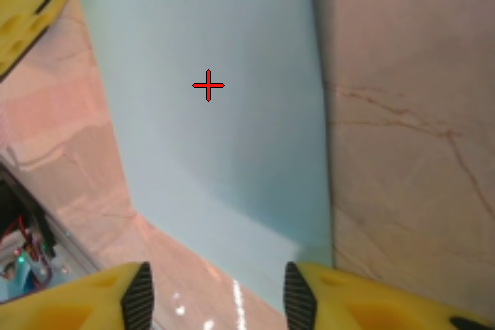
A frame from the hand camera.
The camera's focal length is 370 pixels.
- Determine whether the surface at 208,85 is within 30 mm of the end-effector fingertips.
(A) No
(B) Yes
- A
